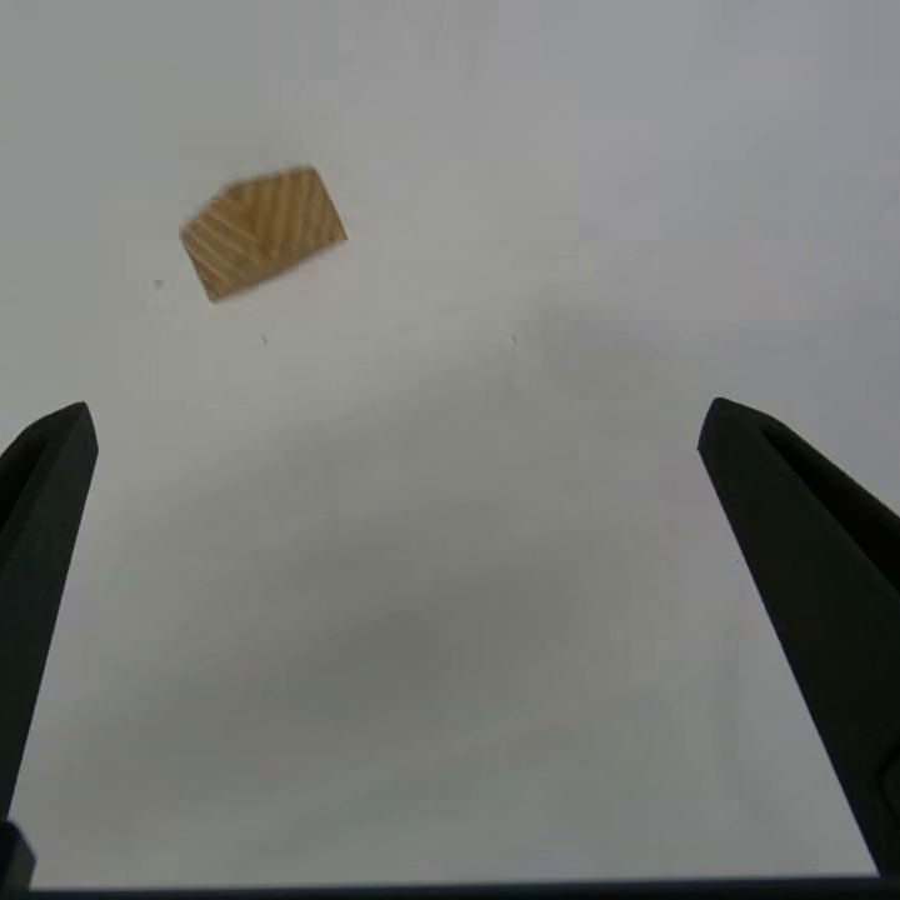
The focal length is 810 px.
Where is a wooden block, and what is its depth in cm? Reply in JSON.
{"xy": [269, 220], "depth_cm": 23.7}
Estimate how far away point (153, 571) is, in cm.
27.0
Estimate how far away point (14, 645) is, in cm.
8.8
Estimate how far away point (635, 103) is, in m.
0.25
